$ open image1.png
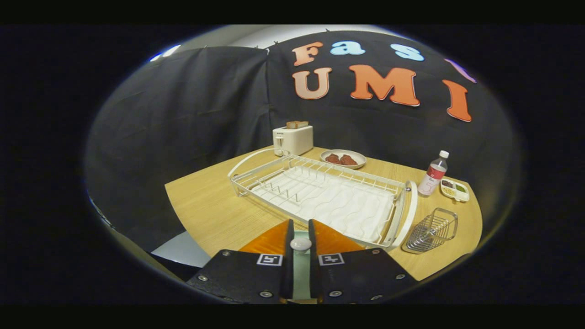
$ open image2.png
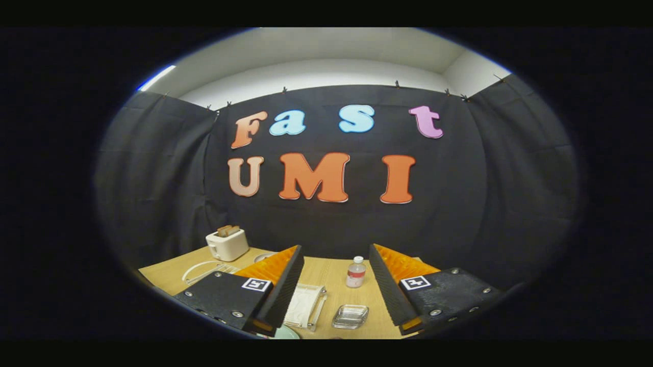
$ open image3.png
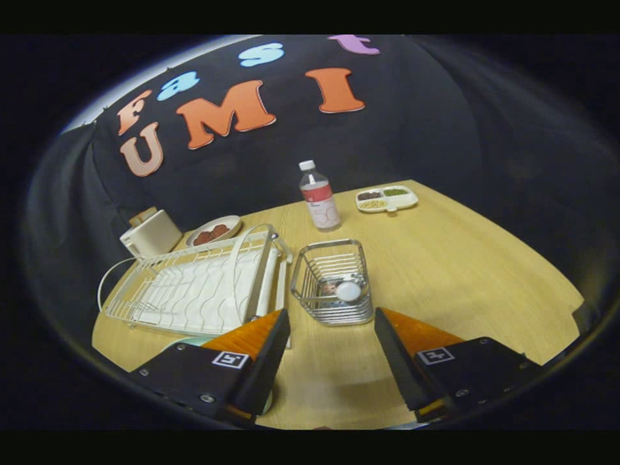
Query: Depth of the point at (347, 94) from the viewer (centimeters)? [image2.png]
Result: By my estimate, the point at (347, 94) is 72.4cm from the camera.
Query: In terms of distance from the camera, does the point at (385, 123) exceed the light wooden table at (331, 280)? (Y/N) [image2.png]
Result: Y
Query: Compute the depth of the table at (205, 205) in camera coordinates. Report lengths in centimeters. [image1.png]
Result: The camera sees the table at (205, 205) at a depth of 38.6cm.
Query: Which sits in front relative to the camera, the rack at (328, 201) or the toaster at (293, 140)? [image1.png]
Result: Measured from the camera, the closer of the rack at (328, 201) and the toaster at (293, 140) is the rack.
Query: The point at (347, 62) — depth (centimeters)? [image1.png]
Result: Along the camera's viewing axis, the point at (347, 62) is 54.2cm out.
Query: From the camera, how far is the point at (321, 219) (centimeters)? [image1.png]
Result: Measured from the camera, the point at (321, 219) is 33.4cm away.
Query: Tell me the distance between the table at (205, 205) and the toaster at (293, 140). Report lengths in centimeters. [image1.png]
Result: As the crow flies, the table at (205, 205) to the toaster at (293, 140) is 45.3cm.
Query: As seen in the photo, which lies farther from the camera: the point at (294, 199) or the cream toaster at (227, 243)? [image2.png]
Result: As for the point at (294, 199) and the cream toaster at (227, 243), the farther away is the point at (294, 199).
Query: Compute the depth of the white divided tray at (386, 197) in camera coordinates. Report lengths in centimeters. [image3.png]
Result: Looking through the camera, the white divided tray at (386, 197) is about 51.0cm away.
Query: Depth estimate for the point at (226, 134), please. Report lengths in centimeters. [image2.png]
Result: In camera coordinates, the point at (226, 134) has a depth of 87.8cm.
